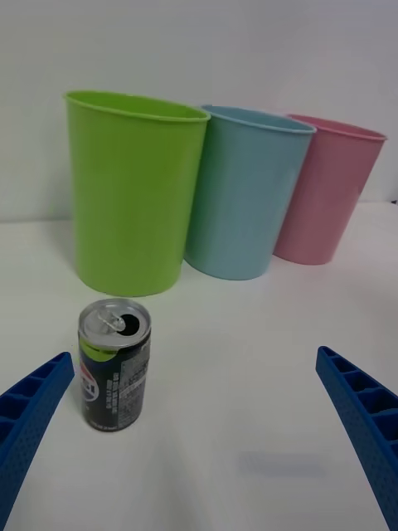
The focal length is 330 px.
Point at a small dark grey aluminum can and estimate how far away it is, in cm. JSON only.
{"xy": [114, 365], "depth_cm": 22.6}
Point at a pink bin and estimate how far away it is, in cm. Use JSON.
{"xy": [327, 195], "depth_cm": 50.6}
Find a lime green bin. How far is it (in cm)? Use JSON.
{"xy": [133, 192], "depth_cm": 34.3}
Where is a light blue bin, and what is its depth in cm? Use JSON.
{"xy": [244, 199], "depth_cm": 42.1}
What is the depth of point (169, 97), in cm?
54.1
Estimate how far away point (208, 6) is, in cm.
49.8
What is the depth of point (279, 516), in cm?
23.2
